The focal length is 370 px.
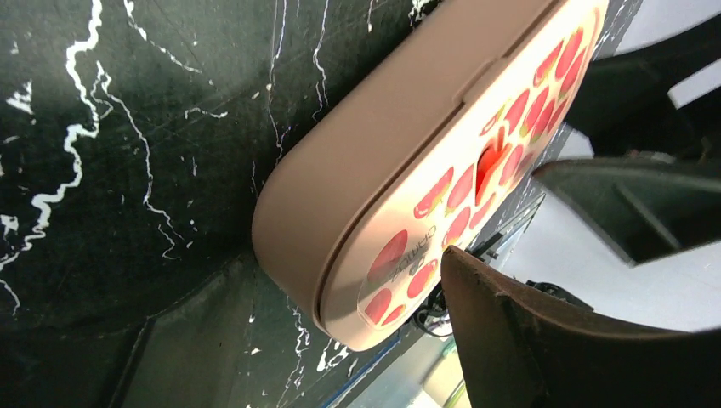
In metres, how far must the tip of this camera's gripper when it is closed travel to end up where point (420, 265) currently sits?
0.033

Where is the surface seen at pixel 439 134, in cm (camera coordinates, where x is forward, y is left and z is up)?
(11.3, -2.6, 2.2)

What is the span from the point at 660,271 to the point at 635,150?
0.515 m

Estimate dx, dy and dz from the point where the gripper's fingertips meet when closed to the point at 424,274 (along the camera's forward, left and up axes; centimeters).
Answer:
(1.8, -3.5, -1.3)

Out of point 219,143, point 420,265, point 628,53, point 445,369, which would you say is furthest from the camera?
point 445,369

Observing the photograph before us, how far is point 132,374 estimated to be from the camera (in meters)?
0.066

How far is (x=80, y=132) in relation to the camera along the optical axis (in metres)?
0.084

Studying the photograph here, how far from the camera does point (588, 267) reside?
0.669 metres

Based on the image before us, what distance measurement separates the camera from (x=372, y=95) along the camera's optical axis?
0.126 metres

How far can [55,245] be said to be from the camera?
93 mm

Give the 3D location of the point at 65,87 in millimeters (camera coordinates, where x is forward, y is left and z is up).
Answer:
(78, 62, 26)

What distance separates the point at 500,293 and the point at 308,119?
88 mm

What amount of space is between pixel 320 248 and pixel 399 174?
0.032m

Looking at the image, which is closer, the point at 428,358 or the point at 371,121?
the point at 371,121

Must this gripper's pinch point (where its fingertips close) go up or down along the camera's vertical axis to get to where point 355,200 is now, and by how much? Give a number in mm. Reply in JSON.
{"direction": "up", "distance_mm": 20}

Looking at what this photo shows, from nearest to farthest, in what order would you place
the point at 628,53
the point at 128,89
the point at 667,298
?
the point at 128,89
the point at 628,53
the point at 667,298

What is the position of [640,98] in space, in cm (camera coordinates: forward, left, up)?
(22.3, -17.6, 6.7)

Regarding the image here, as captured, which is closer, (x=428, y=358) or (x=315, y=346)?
(x=315, y=346)

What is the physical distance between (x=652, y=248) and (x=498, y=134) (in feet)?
0.399

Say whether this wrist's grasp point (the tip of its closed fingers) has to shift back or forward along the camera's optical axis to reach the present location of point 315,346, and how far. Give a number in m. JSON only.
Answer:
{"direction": "forward", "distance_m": 0.103}

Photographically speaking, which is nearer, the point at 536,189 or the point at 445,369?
the point at 536,189

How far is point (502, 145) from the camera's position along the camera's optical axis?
0.154 m

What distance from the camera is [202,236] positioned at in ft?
0.419

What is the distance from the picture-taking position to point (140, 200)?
10.4 centimetres

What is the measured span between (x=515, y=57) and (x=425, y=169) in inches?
1.95

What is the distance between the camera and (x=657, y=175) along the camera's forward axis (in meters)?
0.165

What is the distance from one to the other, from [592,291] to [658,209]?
59.6cm
